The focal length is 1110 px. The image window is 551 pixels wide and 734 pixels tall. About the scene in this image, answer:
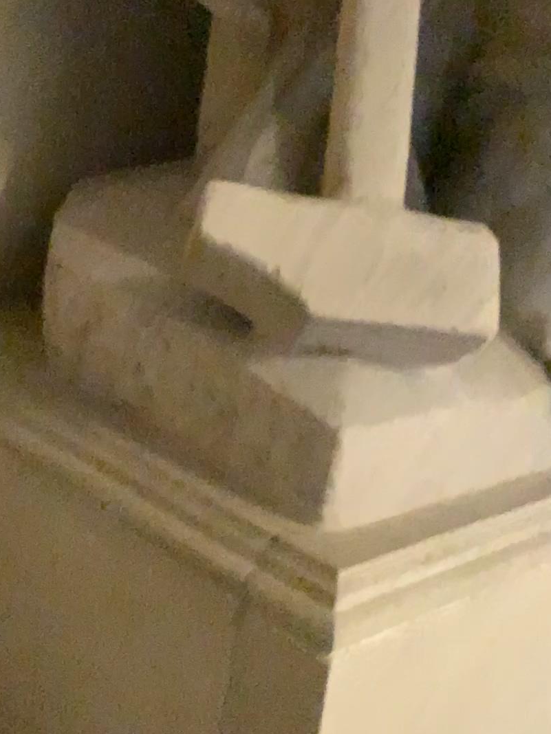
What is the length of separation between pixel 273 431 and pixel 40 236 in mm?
904

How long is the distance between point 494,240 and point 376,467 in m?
0.45

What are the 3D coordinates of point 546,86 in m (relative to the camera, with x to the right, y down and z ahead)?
(0.36, -0.37, 1.47)

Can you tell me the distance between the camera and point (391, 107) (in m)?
1.31

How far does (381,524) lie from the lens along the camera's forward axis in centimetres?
128

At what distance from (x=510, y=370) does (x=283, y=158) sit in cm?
45

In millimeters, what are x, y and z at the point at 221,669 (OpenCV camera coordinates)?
(-61, 336, 1249)

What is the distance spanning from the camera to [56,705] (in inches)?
58.8

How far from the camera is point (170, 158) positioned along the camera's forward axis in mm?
2172

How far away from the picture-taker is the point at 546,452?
5.03ft

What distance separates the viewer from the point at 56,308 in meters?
1.60

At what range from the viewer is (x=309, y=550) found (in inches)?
47.7

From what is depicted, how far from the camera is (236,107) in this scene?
169cm

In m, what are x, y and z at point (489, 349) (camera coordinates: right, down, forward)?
(0.27, -0.02, 1.41)

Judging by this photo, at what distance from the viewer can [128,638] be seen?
4.48ft

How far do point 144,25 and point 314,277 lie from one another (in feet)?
3.52
